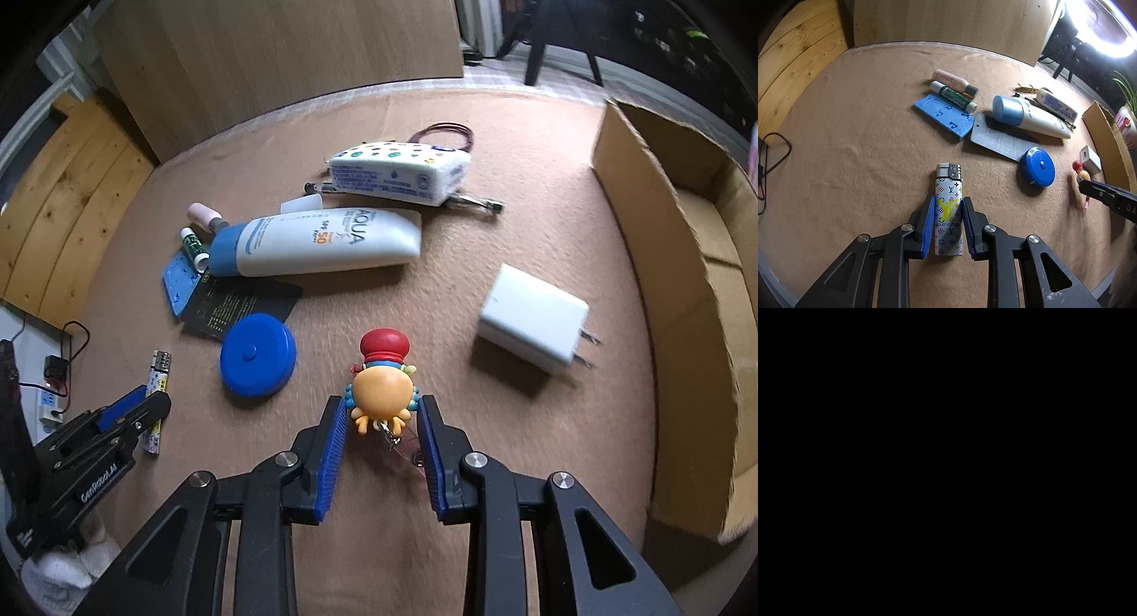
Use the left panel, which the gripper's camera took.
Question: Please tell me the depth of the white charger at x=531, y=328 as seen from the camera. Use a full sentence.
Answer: From the lens, the white charger at x=531, y=328 is about 11.5 centimetres away.

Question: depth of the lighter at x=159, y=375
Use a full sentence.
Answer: From the viewpoint of this photo, the lighter at x=159, y=375 is 17.9 centimetres away.

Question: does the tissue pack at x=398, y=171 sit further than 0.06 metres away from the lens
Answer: Yep

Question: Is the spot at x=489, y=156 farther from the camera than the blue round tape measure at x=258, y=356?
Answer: Yep

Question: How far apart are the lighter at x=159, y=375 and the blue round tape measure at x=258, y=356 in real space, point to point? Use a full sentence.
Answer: The vector from the lighter at x=159, y=375 to the blue round tape measure at x=258, y=356 has a length of 11.0 centimetres.

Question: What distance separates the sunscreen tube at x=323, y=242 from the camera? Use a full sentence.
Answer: The depth of the sunscreen tube at x=323, y=242 is 15.4 centimetres.

